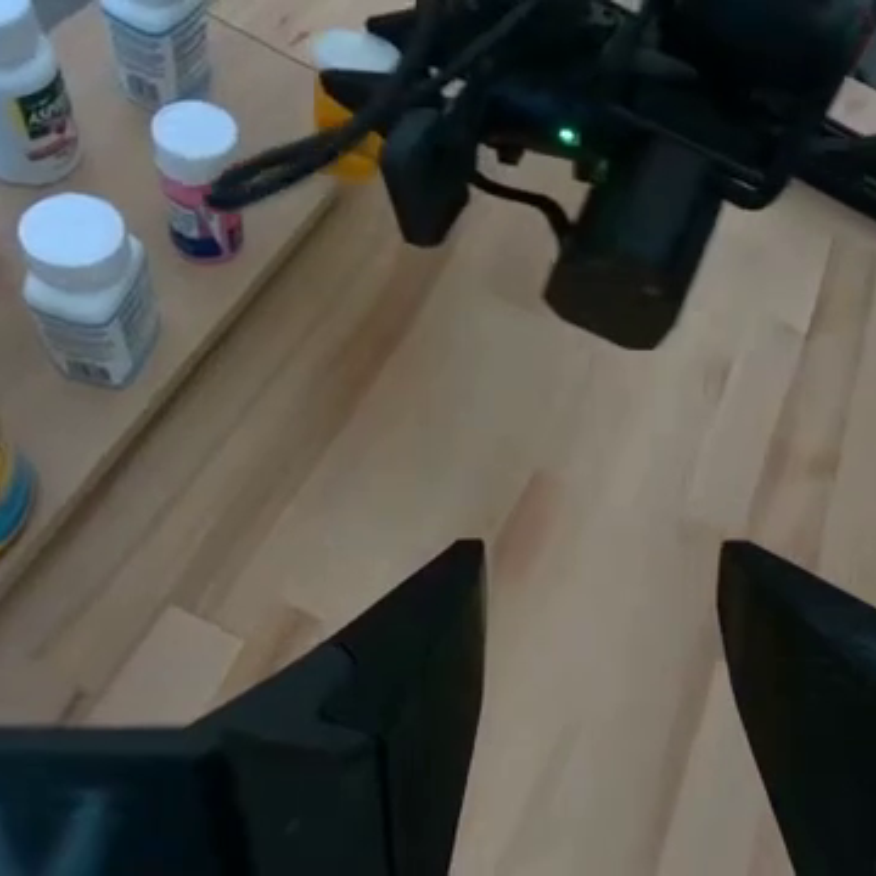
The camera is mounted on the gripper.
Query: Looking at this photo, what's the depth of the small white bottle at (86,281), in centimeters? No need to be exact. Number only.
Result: 32
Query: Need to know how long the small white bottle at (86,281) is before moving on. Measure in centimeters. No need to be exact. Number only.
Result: 9
